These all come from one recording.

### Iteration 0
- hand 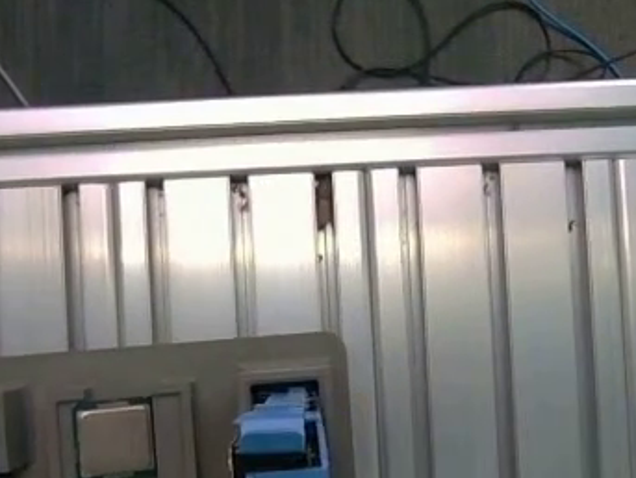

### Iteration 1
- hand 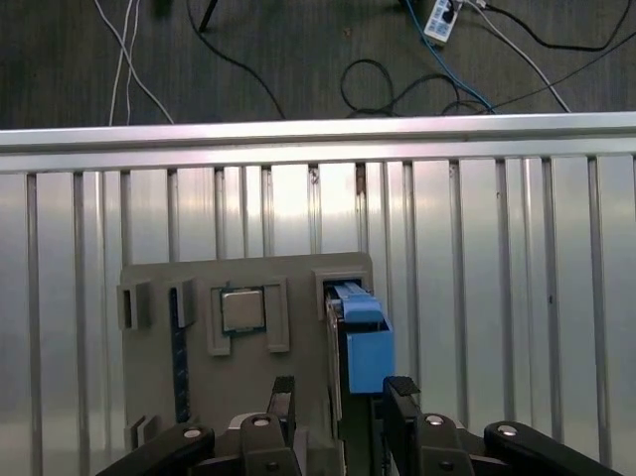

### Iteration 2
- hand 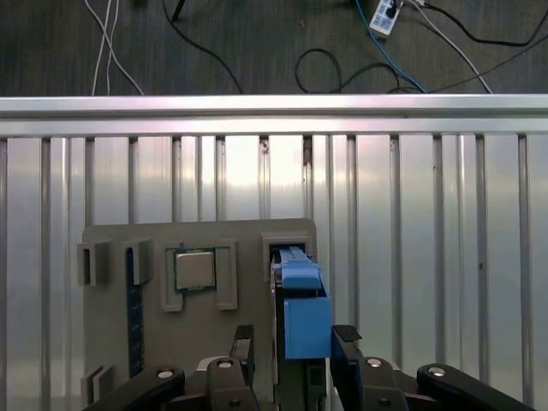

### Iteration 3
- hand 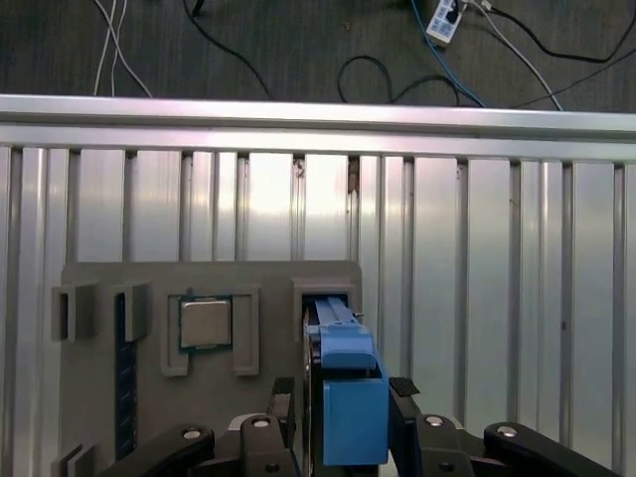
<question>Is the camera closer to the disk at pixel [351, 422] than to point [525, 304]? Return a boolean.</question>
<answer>True</answer>
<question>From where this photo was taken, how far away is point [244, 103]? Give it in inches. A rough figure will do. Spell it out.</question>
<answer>Eleven inches.</answer>
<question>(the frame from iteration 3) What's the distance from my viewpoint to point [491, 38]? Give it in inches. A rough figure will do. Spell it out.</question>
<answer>Forty-five inches.</answer>
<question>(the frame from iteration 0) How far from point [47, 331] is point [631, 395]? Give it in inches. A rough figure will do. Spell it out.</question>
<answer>Eleven inches.</answer>
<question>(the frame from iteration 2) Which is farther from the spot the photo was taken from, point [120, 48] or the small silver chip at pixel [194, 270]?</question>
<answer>Point [120, 48].</answer>
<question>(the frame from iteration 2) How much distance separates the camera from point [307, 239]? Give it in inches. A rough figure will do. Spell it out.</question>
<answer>Eleven inches.</answer>
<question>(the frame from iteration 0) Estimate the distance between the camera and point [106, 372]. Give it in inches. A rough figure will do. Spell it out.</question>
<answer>Thirteen inches.</answer>
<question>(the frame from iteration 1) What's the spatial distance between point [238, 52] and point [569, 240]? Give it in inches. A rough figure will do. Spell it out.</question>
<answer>Forty-four inches.</answer>
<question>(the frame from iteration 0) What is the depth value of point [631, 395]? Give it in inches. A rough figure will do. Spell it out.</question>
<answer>Fourteen inches.</answer>
